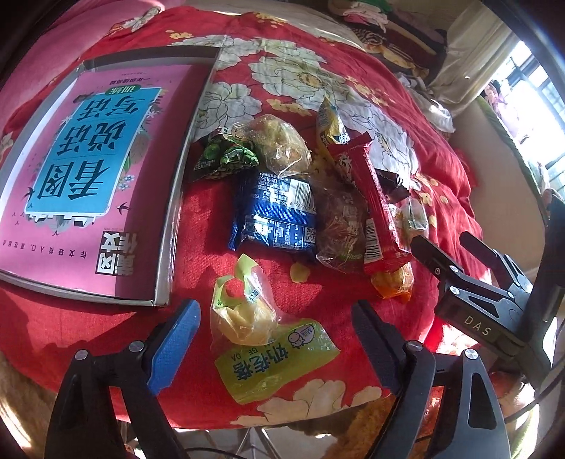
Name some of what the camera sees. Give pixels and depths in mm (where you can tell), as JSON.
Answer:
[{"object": "long red packet", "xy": [371, 201], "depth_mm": 141}, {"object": "green milk-candy packet", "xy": [275, 357], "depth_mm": 124}, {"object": "shallow grey box", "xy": [176, 197]}, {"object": "blue packet", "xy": [278, 215], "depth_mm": 147}]

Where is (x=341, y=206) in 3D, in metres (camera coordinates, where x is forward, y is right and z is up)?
(0.147, 0.045, 0.025)

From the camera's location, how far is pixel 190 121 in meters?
0.136

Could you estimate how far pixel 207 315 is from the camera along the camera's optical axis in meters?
0.128

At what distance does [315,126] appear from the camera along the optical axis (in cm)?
20.3

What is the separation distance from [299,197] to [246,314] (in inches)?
3.47

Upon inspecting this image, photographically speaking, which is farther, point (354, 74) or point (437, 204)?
point (354, 74)

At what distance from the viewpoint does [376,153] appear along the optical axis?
0.218 metres

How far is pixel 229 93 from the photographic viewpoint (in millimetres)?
200

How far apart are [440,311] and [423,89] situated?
1.656m

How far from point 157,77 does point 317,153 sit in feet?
0.719

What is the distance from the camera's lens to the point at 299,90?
0.754 feet

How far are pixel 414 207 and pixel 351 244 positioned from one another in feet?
0.285

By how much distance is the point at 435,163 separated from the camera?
0.268 metres

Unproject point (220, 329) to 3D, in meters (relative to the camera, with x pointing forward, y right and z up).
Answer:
(0.119, -0.034, -0.052)

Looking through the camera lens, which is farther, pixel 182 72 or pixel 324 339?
pixel 182 72

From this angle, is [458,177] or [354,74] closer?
[458,177]

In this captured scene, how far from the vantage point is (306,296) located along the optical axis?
15.2 cm
